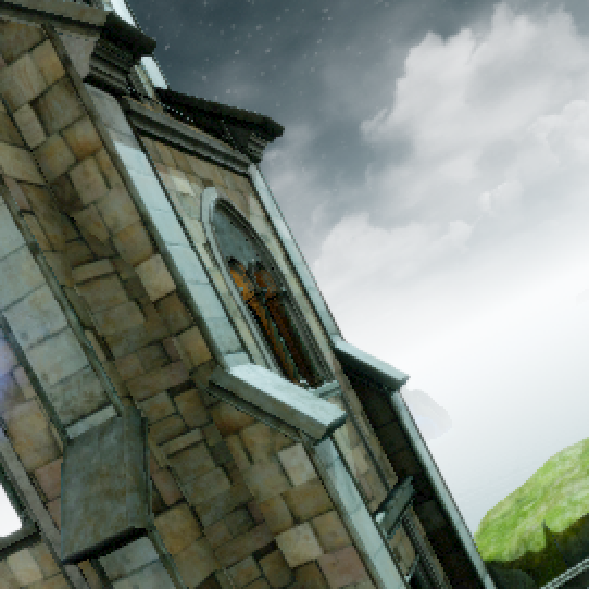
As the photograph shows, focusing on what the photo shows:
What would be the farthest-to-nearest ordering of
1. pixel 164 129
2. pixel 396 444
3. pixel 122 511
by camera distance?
pixel 396 444 → pixel 164 129 → pixel 122 511

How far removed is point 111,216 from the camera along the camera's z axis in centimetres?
830

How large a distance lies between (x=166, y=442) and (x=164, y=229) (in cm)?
237

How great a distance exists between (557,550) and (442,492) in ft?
8.42

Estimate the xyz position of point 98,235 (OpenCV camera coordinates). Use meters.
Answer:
(-2.07, -0.54, 8.35)

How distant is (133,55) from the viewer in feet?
29.1

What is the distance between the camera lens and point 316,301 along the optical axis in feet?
39.8

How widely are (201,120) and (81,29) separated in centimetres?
421

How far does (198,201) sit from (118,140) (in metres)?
1.55

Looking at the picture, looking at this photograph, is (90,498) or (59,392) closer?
(90,498)

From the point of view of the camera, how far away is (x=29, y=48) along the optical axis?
859cm

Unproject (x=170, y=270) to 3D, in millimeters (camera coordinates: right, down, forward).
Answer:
(-1277, -175, 7994)

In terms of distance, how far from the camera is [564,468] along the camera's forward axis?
13956mm

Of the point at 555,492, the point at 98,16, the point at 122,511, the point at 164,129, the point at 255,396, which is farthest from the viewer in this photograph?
the point at 555,492

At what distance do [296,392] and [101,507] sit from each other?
8.04 feet

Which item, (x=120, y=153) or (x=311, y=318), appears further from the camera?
(x=311, y=318)

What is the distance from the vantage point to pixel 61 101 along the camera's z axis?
8.48 meters

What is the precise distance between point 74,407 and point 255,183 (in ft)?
19.3

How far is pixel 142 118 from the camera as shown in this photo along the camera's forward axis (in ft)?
30.2

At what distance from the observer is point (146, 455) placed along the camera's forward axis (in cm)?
732

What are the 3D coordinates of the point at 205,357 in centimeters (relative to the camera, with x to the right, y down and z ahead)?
(-94, 76, 794)

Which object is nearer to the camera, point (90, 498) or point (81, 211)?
point (90, 498)

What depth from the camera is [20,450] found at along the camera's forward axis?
25.8ft
